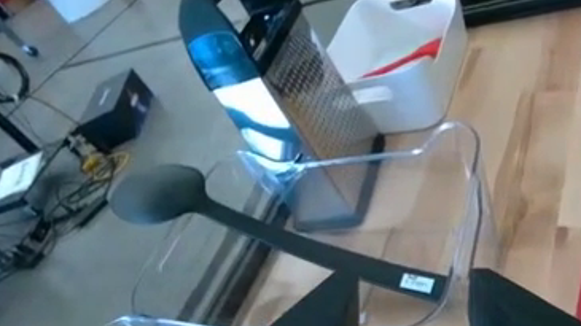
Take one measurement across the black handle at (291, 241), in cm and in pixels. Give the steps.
Physical span ≈ 21.3 cm
Edges: (199, 212), (443, 291)
Span in pixels = √((443 - 199)² + (291 - 212)²) = 256 px
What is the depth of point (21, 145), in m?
3.20
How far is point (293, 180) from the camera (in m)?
0.47
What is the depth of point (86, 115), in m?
3.05
